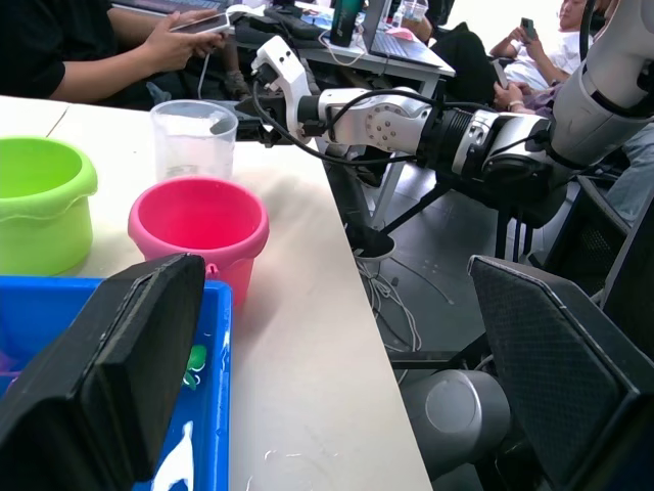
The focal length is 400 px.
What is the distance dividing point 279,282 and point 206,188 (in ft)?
0.378

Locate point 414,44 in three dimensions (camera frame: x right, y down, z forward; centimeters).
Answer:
(26.6, -60.9, 121.9)

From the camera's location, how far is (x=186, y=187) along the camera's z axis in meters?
0.348

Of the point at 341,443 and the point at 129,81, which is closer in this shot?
the point at 341,443

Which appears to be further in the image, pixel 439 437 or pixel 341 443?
pixel 439 437

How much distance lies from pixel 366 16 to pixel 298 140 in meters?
0.851

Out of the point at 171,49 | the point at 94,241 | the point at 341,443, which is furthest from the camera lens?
the point at 171,49

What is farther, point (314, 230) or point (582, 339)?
point (314, 230)

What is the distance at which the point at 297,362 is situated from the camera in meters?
0.333

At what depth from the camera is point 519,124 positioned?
14.02 inches

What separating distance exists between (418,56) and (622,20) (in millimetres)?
939

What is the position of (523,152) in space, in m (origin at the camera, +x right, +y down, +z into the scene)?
(0.168, -0.078, 0.343)

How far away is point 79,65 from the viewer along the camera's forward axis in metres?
0.800

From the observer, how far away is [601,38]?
0.278 metres

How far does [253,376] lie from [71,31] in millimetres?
883

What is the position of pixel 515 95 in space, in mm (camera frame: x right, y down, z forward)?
(543, -428, 1150)

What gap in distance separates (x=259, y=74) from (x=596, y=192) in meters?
0.355

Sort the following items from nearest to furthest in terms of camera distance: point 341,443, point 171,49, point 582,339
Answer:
point 582,339 → point 341,443 → point 171,49

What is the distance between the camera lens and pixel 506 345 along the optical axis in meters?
0.082

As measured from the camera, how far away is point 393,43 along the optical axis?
117.7 centimetres

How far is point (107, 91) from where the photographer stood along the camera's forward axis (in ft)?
2.704

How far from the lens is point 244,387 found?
304mm

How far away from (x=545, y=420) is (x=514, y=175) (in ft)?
1.049
